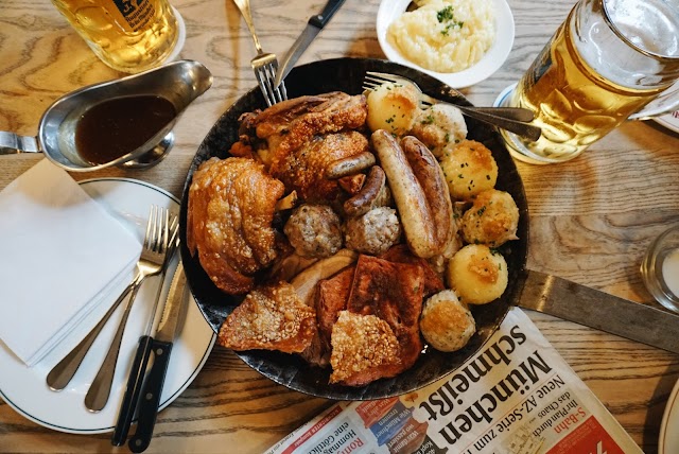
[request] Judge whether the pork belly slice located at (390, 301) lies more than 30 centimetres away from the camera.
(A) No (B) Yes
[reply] B
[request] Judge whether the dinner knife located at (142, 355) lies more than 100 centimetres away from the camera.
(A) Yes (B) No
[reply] B
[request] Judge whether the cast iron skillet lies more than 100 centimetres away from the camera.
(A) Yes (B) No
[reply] B
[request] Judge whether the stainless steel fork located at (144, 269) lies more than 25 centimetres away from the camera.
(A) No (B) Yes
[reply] B
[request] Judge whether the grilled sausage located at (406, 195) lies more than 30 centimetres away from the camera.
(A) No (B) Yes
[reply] B
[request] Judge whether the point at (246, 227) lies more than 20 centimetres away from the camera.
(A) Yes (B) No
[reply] A
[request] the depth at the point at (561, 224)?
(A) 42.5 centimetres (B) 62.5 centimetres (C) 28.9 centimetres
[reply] B
